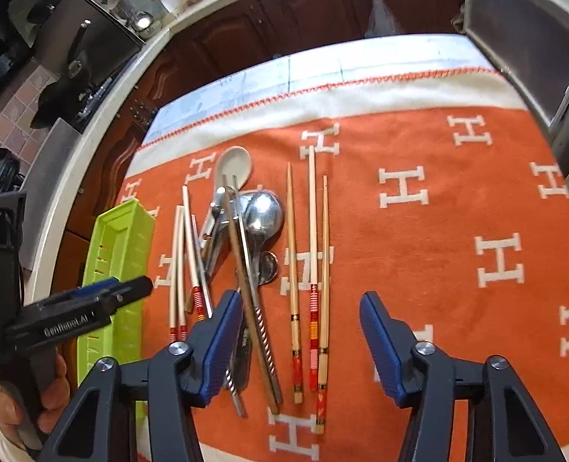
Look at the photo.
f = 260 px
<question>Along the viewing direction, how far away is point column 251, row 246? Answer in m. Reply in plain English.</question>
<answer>Along the camera's viewing axis, point column 251, row 246 is 0.249 metres out.</answer>
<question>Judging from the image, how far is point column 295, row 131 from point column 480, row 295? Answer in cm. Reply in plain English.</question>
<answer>From point column 295, row 131 to point column 480, row 295 it is 26.9 centimetres.</answer>
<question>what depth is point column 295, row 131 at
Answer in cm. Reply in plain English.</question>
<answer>Relative to the camera, point column 295, row 131 sits at a depth of 30.9 centimetres.</answer>
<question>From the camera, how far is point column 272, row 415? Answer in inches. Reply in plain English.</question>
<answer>The estimated depth of point column 272, row 415 from the camera is 7.5 inches.</answer>
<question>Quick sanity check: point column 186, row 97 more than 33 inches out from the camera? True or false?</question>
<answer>False</answer>
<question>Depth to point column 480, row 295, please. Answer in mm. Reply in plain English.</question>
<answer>Point column 480, row 295 appears at a camera distance of 164 millimetres.</answer>
